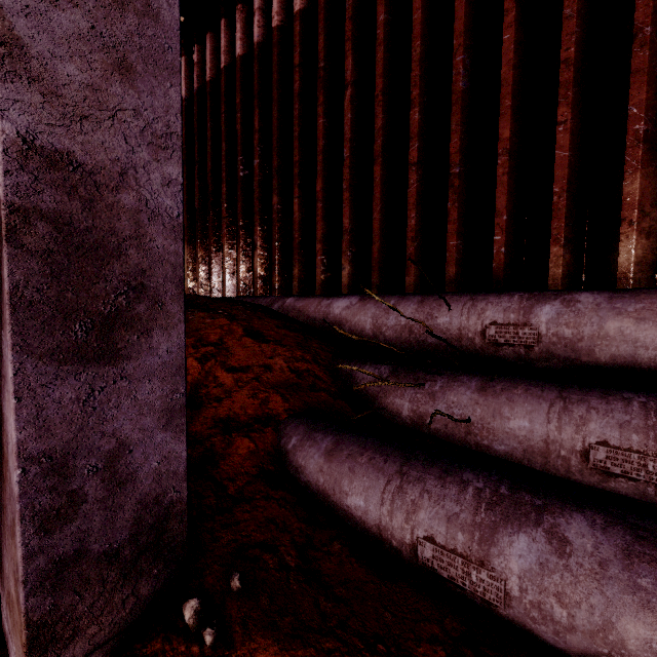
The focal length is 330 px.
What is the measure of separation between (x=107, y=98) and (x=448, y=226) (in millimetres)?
3359

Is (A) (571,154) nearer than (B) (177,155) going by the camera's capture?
No

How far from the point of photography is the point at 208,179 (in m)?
6.79

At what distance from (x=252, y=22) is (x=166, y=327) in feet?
23.5

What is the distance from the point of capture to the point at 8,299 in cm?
108

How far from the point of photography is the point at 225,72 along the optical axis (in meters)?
6.31

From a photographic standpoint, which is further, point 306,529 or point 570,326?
point 570,326

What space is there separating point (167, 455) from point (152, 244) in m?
0.95

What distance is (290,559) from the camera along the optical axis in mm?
1698

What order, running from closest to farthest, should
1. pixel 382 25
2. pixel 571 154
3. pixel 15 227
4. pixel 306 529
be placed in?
pixel 15 227 < pixel 306 529 < pixel 571 154 < pixel 382 25

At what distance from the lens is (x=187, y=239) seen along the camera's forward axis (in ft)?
24.4

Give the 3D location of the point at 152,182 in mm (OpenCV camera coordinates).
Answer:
(-752, -624, 1402)

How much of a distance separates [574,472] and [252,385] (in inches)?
95.5

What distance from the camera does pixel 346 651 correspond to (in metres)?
1.36

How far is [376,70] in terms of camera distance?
4258 millimetres

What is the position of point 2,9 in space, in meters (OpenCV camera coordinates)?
(-1.03, -1.00, 1.03)

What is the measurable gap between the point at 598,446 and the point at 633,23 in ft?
11.4

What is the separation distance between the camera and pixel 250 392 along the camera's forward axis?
2.83 meters

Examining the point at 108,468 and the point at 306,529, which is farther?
the point at 306,529

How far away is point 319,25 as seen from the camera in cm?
480

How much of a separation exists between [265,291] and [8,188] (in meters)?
4.90

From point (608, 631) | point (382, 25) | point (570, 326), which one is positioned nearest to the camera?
point (608, 631)

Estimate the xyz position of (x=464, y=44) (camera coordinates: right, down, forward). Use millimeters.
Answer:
(1485, -3098, 3586)
